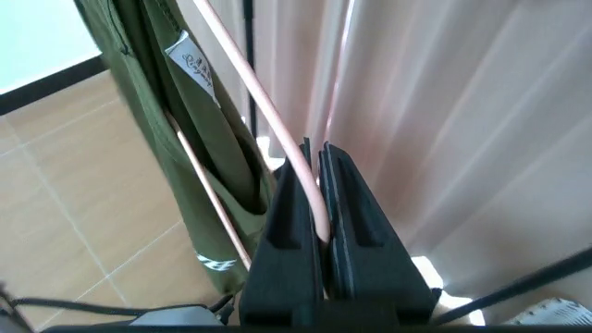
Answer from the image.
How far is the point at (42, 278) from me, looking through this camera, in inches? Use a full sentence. The z-distance from the camera to the point at (42, 278) is 39.8in.
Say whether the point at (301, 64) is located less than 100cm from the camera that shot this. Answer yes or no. yes
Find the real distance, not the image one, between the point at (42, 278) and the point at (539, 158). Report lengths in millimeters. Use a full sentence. A string stretched from the point at (42, 278) to the point at (539, 158) would measure 1462mm.
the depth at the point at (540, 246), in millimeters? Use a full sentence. The point at (540, 246) has a depth from the camera of 725mm.
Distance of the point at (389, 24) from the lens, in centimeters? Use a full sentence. The depth of the point at (389, 24) is 57.6cm.
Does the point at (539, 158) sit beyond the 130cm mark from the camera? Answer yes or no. no
